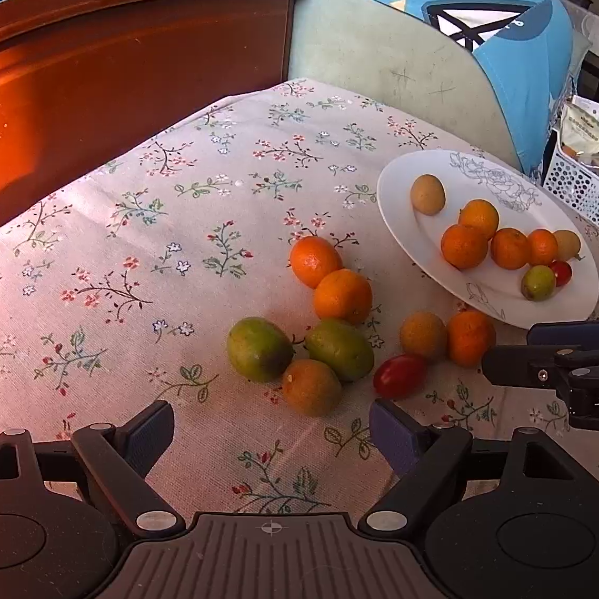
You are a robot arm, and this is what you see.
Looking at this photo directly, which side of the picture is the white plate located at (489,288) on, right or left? Right
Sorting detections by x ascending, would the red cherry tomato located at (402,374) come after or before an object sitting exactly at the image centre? After
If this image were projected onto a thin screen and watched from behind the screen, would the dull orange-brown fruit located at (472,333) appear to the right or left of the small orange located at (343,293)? Left
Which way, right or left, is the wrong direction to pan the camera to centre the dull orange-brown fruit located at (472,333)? Left
